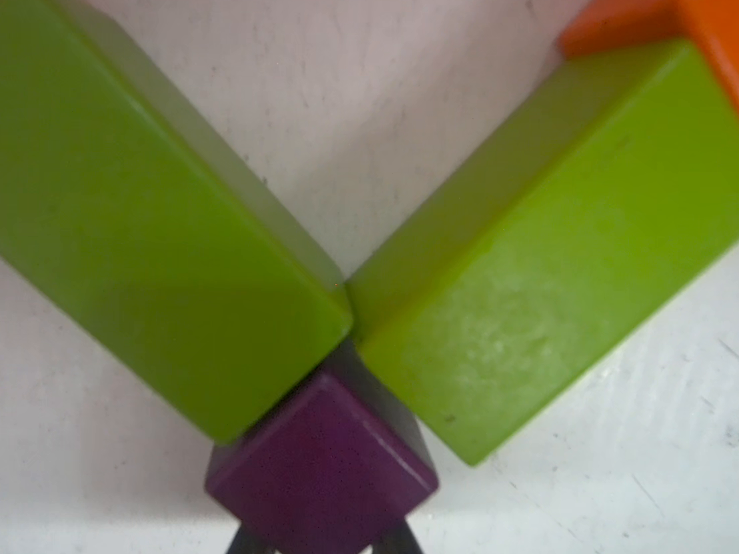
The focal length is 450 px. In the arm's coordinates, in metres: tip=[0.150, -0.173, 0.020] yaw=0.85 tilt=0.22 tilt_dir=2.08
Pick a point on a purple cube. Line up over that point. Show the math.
Purple cube: at (320, 475)
Spot straight below the gripper: (317, 519)
Offset right in the picture ≈ -0.001 m
Offset up in the picture ≈ 0.022 m
Picture right, in the arm's axes = (cos(yaw), sin(yaw)) = (cos(0.85), sin(0.85)) = (0.660, 0.751)
Picture up, in the arm's axes = (-sin(yaw), cos(yaw)) = (-0.751, 0.660)
Move = offset right · picture right + offset up · picture up = -0.001 · (0.660, 0.751) + 0.022 · (-0.751, 0.660) = (-0.017, 0.014) m
New position = tip + move = (0.150, -0.173) + (-0.017, 0.014) = (0.133, -0.159) m
Length of the move = √((-0.017)² + 0.014²) = 0.022 m
Lined up to begin with (within 0.02 m)? 0.022 ≥ 0.02, so no
